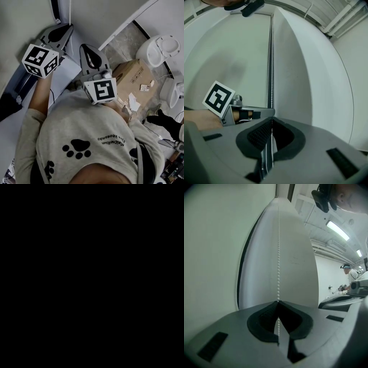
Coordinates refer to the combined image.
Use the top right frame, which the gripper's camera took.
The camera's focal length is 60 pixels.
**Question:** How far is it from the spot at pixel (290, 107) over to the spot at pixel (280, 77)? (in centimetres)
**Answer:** 12.5 centimetres

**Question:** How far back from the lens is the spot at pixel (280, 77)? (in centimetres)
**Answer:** 22.2 centimetres

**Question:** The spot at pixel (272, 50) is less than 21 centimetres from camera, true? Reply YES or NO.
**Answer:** NO

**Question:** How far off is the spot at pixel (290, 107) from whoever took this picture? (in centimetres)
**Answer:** 15.0 centimetres

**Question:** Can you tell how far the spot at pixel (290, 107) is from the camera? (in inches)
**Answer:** 5.9 inches

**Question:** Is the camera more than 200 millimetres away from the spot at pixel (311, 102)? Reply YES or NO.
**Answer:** NO

